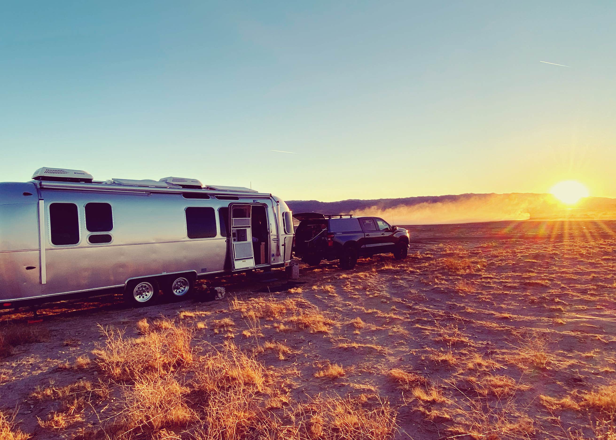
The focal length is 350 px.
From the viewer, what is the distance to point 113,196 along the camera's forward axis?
8.67 metres

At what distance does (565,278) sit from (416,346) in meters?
8.50

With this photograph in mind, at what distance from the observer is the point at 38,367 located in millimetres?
5621

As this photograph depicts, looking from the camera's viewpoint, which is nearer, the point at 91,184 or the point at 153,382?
the point at 153,382

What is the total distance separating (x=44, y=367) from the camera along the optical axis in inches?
221

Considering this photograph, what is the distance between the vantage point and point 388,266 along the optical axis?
15453 mm

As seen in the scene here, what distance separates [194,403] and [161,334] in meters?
2.78

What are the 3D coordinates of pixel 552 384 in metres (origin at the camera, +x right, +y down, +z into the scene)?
(3.18, 2.14, 4.55)

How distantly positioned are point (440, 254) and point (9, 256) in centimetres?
1845

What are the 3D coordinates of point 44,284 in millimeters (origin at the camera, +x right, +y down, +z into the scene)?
(-5647, 1376, 7508)

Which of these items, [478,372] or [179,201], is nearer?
[478,372]

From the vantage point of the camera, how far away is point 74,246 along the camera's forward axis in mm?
7922

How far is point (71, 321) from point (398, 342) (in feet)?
24.7

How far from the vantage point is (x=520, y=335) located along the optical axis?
21.3 feet

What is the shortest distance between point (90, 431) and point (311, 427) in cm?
239

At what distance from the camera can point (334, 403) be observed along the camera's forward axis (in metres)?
4.19

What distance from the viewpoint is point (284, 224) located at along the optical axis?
41.8 feet

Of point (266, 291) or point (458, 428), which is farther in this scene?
point (266, 291)

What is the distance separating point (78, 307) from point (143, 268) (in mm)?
2629

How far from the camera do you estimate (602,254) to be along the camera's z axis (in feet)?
55.0

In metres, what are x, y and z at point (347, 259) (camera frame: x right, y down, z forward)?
(1.69, 1.70, 14.99)

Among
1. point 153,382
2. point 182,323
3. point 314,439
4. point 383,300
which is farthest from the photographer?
point 383,300

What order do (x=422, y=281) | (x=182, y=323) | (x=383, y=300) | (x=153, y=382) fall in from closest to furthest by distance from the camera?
(x=153, y=382) → (x=182, y=323) → (x=383, y=300) → (x=422, y=281)
